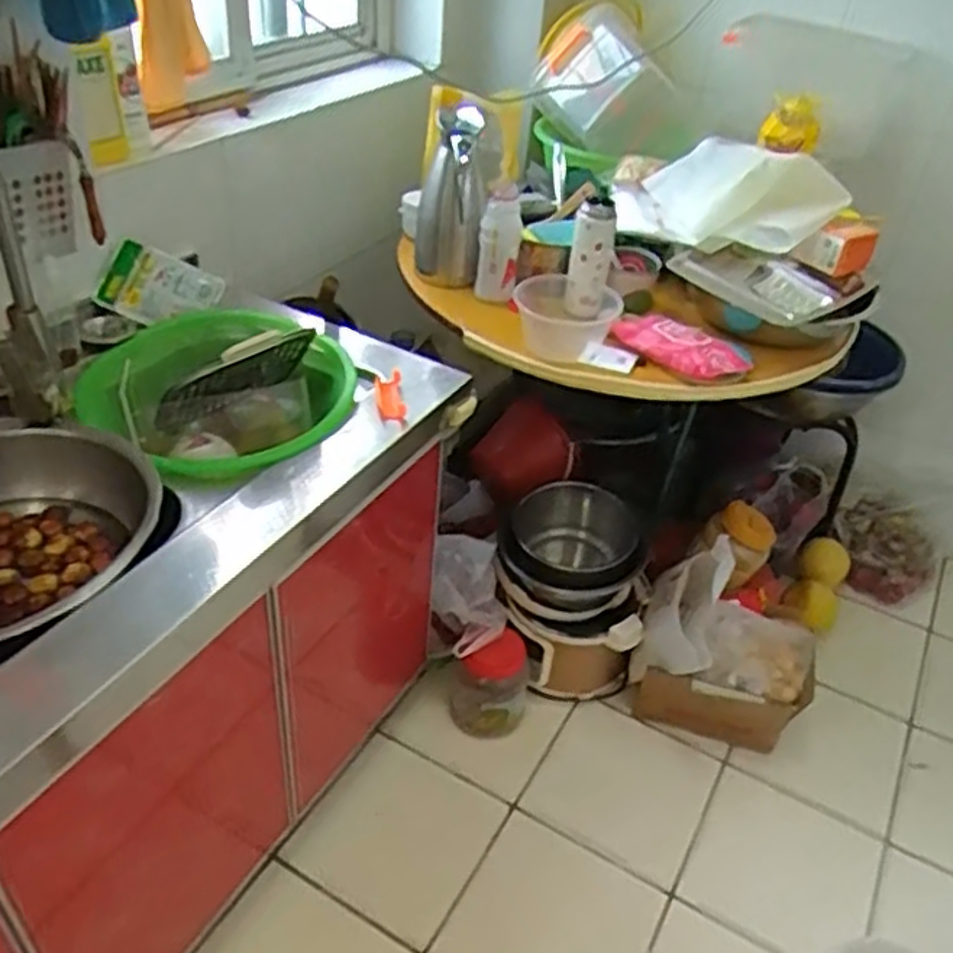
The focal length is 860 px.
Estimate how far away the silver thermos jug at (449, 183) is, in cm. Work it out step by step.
Edges: (465, 103), (441, 285)
Actual size ≈ 29.8 cm
Size in pixels = √((465 - 441)² + (285 - 103)²) = 184 px
Depth = focal length × actual size / size in pixels = 860 × 29.8 / 184 = 139.3 cm
